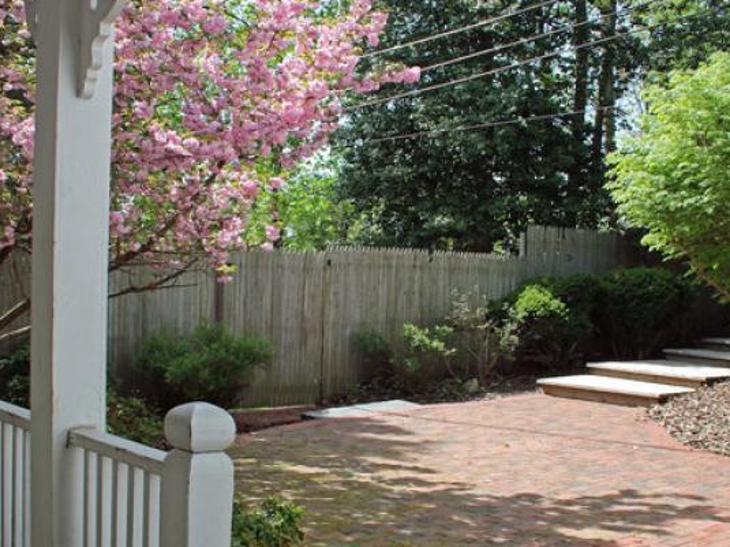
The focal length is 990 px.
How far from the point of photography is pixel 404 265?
40.6 feet

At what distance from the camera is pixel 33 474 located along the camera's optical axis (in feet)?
11.0

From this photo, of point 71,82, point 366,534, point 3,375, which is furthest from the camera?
point 3,375

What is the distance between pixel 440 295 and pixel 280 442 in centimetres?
448

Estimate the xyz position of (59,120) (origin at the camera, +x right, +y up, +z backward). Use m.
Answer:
(-0.99, 0.50, -3.24)

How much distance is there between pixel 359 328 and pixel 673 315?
4975mm

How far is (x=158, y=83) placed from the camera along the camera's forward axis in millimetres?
6370

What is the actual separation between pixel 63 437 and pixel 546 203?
16079 mm

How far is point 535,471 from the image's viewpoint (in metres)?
7.66

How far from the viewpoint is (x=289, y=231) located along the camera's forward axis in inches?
966

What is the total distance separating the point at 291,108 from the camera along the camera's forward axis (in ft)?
21.0

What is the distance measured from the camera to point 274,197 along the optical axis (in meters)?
17.8

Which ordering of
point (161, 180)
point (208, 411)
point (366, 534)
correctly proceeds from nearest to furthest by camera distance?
1. point (208, 411)
2. point (366, 534)
3. point (161, 180)

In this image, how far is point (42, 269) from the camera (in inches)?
130

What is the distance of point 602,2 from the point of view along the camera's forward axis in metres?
19.8

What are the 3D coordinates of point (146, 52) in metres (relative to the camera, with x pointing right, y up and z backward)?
(-1.39, 1.41, -6.35)

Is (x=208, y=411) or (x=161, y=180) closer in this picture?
(x=208, y=411)

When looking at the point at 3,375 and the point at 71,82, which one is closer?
the point at 71,82

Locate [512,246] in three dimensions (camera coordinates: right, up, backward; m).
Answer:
(2.87, 0.53, -19.29)

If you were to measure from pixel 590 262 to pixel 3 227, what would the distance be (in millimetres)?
10399

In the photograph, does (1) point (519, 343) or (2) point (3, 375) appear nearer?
(2) point (3, 375)

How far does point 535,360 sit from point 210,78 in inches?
317

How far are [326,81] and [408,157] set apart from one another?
12176 millimetres
